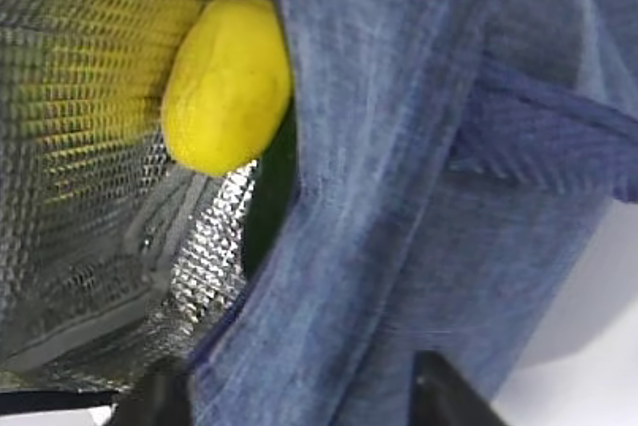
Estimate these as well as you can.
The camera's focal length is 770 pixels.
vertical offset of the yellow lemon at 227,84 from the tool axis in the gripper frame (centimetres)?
up by 1.0
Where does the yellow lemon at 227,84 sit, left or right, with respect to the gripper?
left
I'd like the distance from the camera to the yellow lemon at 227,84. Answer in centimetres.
28.3
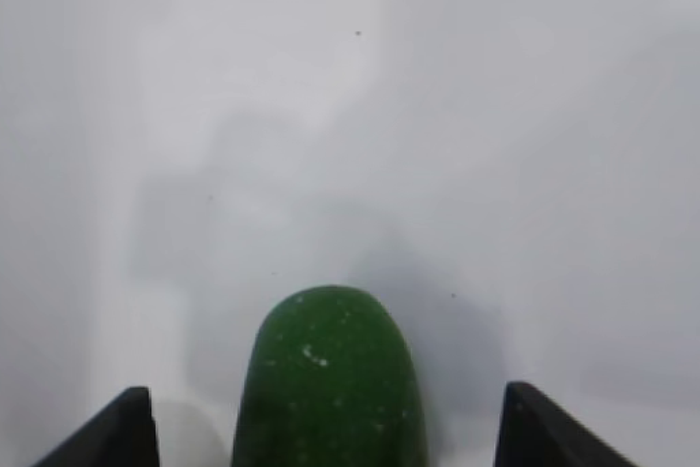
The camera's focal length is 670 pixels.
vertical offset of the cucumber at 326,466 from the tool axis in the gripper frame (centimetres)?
down by 0.3
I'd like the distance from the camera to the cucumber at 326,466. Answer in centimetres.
11.7
